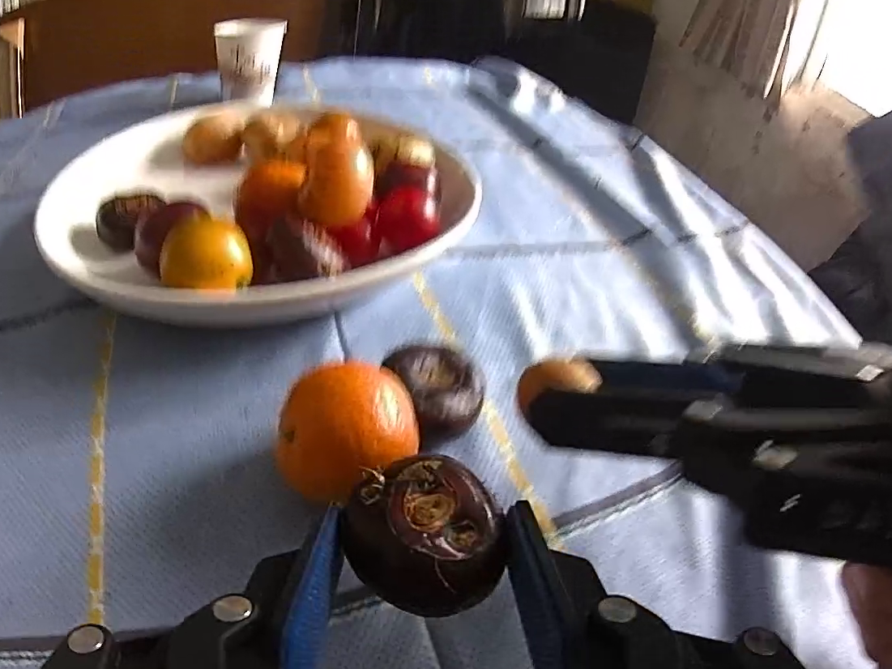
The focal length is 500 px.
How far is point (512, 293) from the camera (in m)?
0.264
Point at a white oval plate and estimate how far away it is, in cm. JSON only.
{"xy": [139, 156], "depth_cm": 27.8}
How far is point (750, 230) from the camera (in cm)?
37.7
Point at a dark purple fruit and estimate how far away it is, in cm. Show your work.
Location: (423, 526)
Opposite edges: (397, 462), (451, 614)
Size in the image = sqrt((451 - 397)**2 + (614 - 462)**2) = 161 px
Real size ~ 3.8 cm
Depth = focal length * real size / size in the image = 500 * 3.8 / 161 = 11.8 cm
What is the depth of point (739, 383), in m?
0.137
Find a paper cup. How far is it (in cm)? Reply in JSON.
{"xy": [248, 47], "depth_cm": 36.4}
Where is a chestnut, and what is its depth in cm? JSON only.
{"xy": [121, 211], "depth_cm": 21.3}
